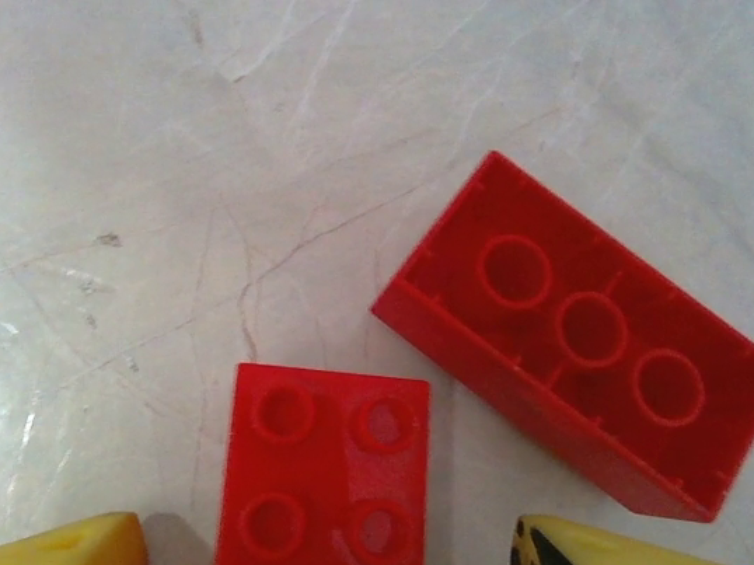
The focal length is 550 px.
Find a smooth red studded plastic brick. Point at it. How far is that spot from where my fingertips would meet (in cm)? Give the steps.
Where the fingertips would meet: at (330, 546), depth ≈ 9.3 cm
Smooth red studded plastic brick: at (597, 356), depth ≈ 9.3 cm
Forward = object depth - fingertip depth = 9.3 - 9.3 = 0.0 cm
Right of the fingertips ≈ 4.5 cm
Down from the fingertips ≈ -3.2 cm
Total distance = √(forward² + right² + down²) = √(0.0² + 4.5² + (-3.2)²) = 5.5 cm
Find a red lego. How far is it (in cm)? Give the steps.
Position in the image: (320, 557)
Opposite edges: (221, 517), (424, 530)
Apparent size = √((424 - 221)² + (530 - 517)²) = 203 px
Actual size ≈ 3.0 cm
Distance = focal length · actual size / apparent size = 550 · 3.0 / 203 = 8.1 cm
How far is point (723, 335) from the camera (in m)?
0.093
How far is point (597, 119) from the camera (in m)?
0.128
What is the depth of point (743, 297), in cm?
12.2
